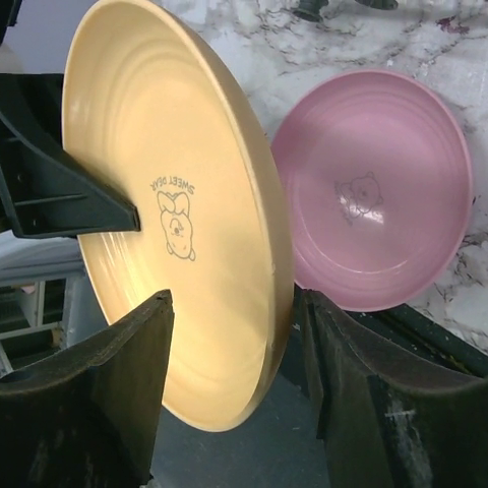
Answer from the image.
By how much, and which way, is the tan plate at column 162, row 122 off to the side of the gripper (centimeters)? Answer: Approximately 3.8 cm to the left.
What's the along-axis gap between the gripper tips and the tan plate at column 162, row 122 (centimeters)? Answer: Still 8.9 cm.
